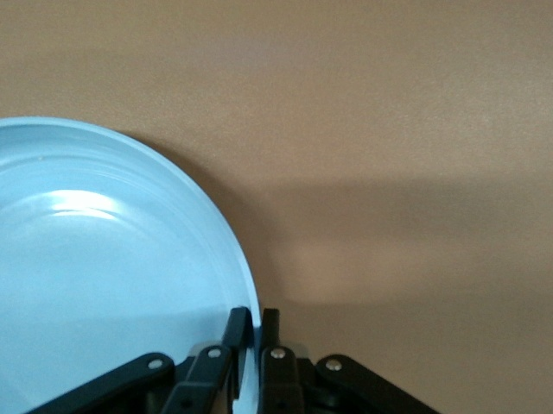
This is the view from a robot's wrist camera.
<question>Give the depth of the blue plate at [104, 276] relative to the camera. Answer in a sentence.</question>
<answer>Looking through the camera, the blue plate at [104, 276] is about 6.4 inches away.</answer>
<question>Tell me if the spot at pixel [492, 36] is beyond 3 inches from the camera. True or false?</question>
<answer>True</answer>
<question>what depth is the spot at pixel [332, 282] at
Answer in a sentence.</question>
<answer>Seen from the camera, the spot at pixel [332, 282] lies at a depth of 6.7 inches.</answer>
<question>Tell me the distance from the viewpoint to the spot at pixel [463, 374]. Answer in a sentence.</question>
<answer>Along the camera's viewing axis, the spot at pixel [463, 374] is 7.0 inches out.</answer>
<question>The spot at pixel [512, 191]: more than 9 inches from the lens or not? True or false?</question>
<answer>False</answer>
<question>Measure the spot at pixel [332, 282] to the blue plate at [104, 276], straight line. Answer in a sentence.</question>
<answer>The straight-line distance between the spot at pixel [332, 282] and the blue plate at [104, 276] is 4.5 inches.</answer>
